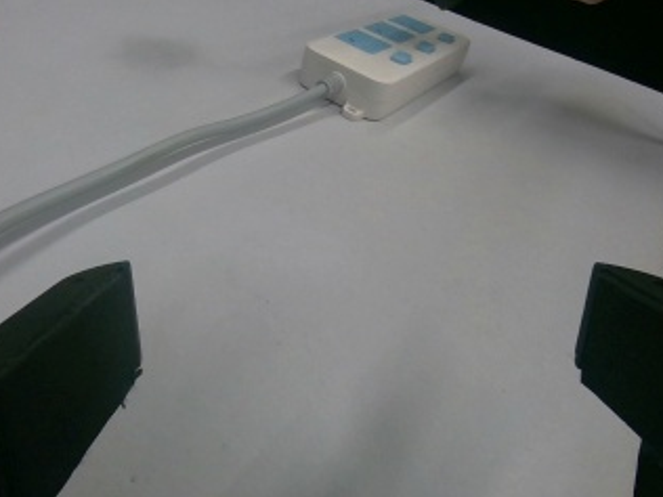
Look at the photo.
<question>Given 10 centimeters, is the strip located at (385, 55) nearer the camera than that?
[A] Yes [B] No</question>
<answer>[B] No</answer>
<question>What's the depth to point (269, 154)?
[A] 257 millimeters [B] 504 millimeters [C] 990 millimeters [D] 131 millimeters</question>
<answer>[A] 257 millimeters</answer>
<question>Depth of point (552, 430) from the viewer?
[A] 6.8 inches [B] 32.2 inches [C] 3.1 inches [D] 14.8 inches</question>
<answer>[A] 6.8 inches</answer>
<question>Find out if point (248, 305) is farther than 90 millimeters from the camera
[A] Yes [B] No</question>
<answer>[A] Yes</answer>
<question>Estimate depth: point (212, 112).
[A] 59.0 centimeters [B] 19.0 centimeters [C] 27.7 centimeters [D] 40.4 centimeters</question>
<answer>[C] 27.7 centimeters</answer>
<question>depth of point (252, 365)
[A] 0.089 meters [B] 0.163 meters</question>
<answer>[B] 0.163 meters</answer>
